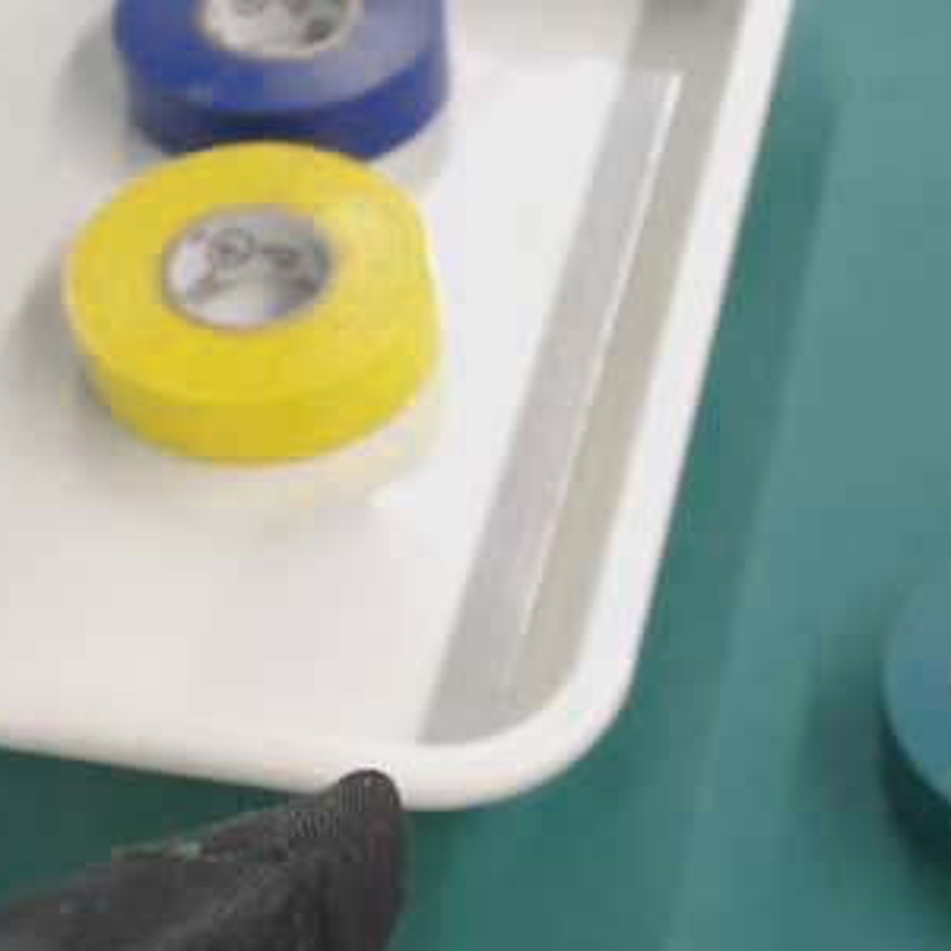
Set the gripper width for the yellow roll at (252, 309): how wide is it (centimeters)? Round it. 7
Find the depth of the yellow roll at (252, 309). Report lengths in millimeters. 421
